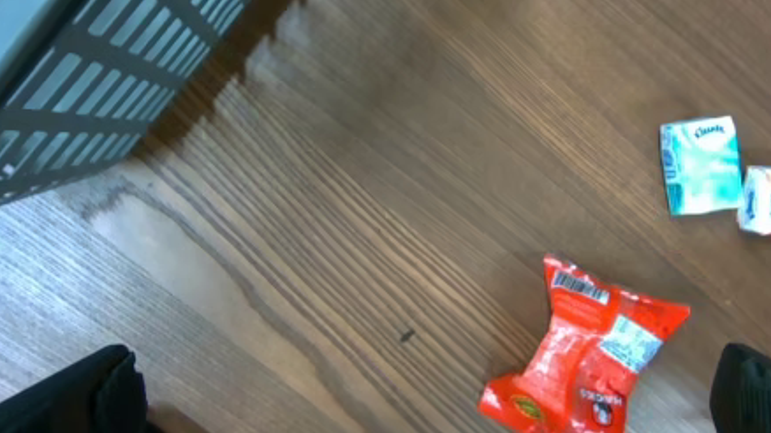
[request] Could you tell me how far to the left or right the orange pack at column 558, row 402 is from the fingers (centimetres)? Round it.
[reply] right: 10 centimetres
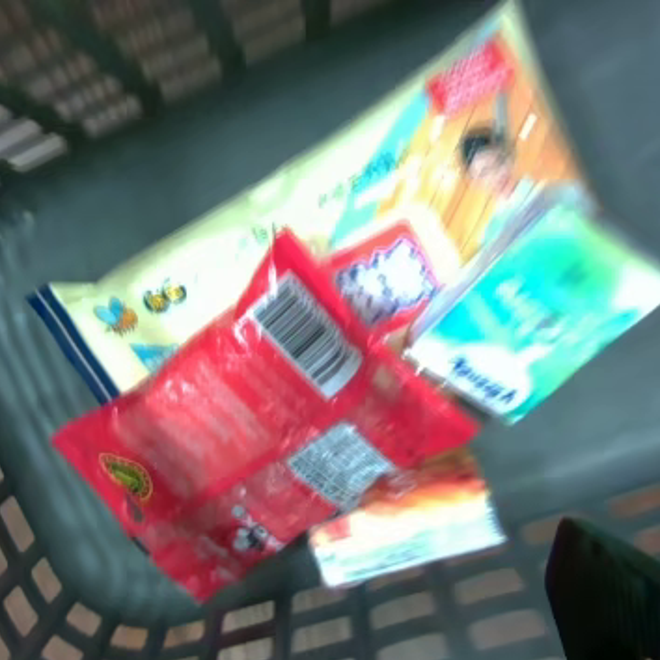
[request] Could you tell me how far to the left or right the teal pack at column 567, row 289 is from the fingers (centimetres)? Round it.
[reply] right: 11 centimetres
